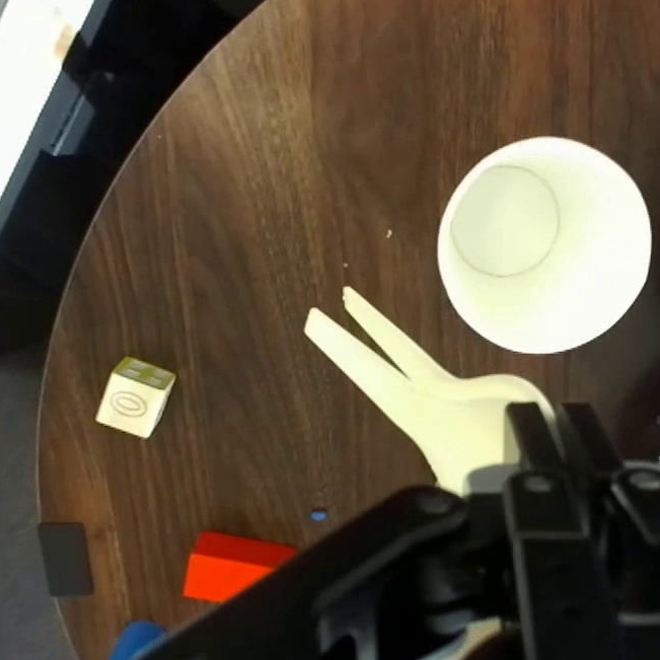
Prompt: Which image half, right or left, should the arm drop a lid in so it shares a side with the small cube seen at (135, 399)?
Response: Left.

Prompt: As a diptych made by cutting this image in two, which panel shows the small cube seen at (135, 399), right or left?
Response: Left.

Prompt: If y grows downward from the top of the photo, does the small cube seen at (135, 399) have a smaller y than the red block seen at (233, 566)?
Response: Yes.

